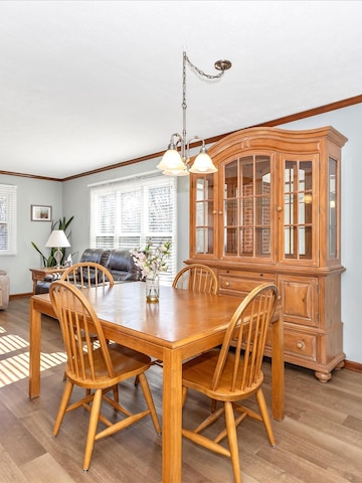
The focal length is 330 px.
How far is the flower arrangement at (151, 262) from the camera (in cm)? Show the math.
Edges: (131, 253), (171, 253)
Actual span ≈ 27.7 cm
Span in pixels = 171 - 131 = 40 px
Depth = focal length · actual span / span in pixels = 330 · 27.7 / 40 = 228.5 cm
